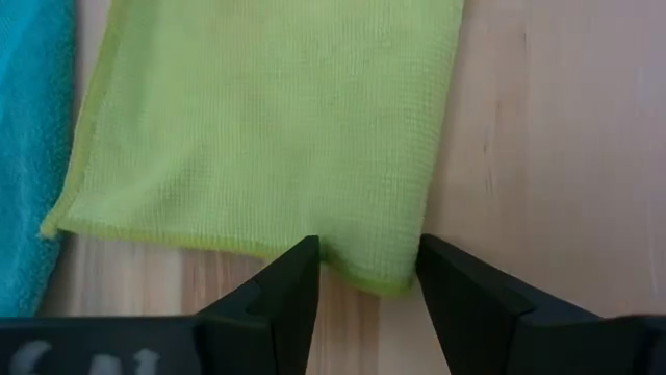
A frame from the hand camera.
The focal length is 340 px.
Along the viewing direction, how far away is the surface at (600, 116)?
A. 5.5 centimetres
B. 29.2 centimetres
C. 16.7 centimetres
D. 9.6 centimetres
D.
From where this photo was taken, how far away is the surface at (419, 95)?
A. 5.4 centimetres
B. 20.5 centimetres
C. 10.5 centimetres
C.
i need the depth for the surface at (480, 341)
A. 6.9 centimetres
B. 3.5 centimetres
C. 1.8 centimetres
A.
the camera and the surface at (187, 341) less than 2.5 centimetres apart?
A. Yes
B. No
B.
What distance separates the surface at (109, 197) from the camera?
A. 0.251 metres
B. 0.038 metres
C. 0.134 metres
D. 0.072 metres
C.
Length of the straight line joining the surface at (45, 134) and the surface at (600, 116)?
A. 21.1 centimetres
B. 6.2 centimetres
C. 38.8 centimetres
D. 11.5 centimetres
A.
